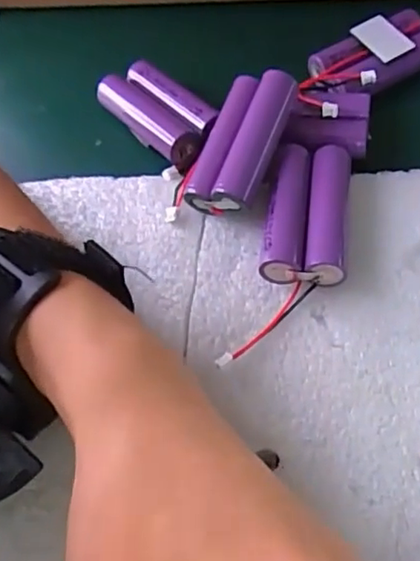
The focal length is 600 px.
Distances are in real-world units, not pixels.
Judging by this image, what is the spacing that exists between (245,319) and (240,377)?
27 millimetres

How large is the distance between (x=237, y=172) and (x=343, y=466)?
13.5 centimetres

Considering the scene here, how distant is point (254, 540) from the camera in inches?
5.66

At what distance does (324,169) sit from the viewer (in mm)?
270

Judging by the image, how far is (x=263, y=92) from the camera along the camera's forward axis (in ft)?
0.891

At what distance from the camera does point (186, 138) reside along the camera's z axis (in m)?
0.291

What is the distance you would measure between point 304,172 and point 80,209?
0.107 metres

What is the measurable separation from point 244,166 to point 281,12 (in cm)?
14.9

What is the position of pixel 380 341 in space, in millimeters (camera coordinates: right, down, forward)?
(71, 25, 237)

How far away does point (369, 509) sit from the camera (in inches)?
8.18

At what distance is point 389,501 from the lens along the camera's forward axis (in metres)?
0.207

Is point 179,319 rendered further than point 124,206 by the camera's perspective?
No

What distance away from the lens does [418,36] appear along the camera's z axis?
31.8 centimetres

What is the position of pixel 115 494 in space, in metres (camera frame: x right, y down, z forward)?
(-0.023, 0.055, 0.153)

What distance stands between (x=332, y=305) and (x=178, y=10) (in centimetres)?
22.8

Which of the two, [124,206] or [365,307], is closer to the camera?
[365,307]

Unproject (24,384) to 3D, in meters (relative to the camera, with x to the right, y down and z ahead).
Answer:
(-0.061, 0.036, 0.209)

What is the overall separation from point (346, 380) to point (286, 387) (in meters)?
0.025

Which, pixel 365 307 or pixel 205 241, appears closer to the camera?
pixel 365 307

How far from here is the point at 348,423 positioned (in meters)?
0.223

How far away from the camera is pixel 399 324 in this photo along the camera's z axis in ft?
0.783
